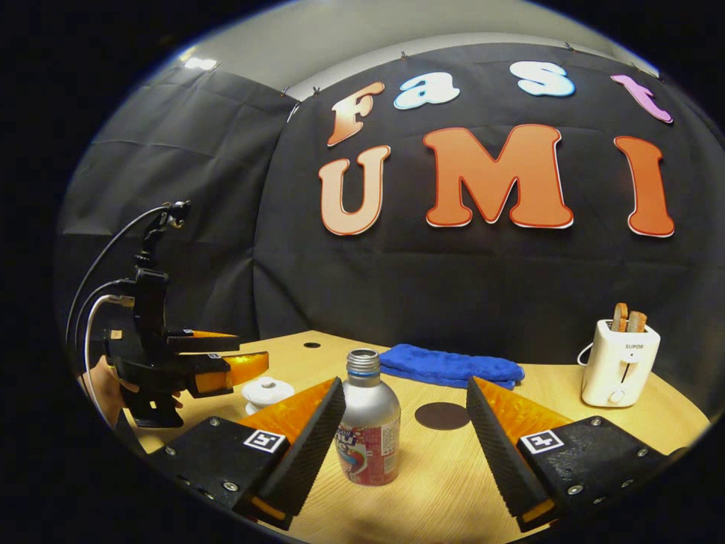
<question>Is the point at 393,143 or the folded blue cloth at 448,366 the nearer one?</question>
<answer>folded blue cloth at 448,366</answer>
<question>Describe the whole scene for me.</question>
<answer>Two black and orange gripper jaws reach in from the bottom, with an open silver bottle between them. Around it are a blue cloth, a dark round disc, a small white lidded item and a white toaster holding bread. On the left a hand holds another gripper device, and behind everything a black backdrop carries the words "Fast UMI" in colourful letters.</answer>
<question>Range to the dark round coaster at 442,415? Report lengths in metres. Just the number.</question>
<answer>0.333</answer>
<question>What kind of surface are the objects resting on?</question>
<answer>They are on a light wood-coloured tabletop.</answer>
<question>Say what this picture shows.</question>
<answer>A fisheye view shows a gripper's two jaws on either side of a silver metal bottle, with other items on a table and large letters on a black backdrop.</answer>
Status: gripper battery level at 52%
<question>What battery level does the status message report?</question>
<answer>The gripper battery level is reported as 52%.</answer>
